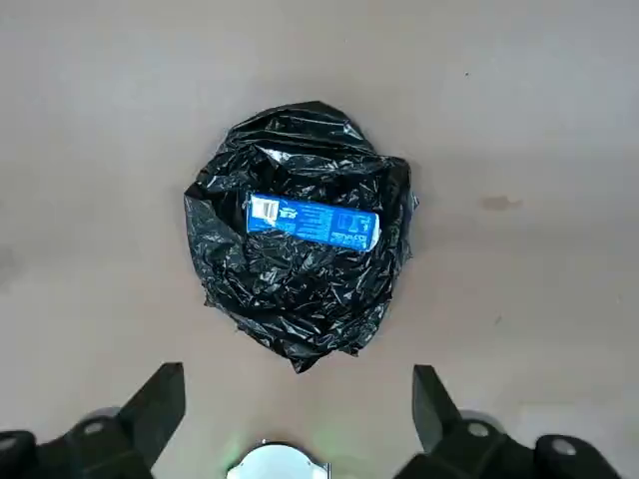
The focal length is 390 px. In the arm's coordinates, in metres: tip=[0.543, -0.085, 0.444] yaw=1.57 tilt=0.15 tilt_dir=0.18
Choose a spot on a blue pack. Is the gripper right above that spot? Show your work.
Blue pack: at (340, 227)
Spot straight below the gripper: (312, 205)
Error right in the picture ≈ 0.039 m
Error up in the picture ≈ -0.032 m
Picture right, in the arm's axes = (cos(yaw), sin(yaw)) = (cos(1.57), sin(1.57)) = (0.001, 1.000)
Picture up, in the arm's axes = (-sin(yaw), cos(yaw)) = (-1.000, 0.001)
Move = error right × picture right + error up × picture up = 0.039 × (0.001, 1.000) + (-0.032) × (-1.000, 0.001) = (0.032, 0.039) m
New position = tip + move = (0.543, -0.085) + (0.032, 0.039) = (0.575, -0.046) m
Length of the move = √(0.032² + 0.039²) = 0.050 m
Lined up (within 0.02 m)? 0.050 ≥ 0.02, so no
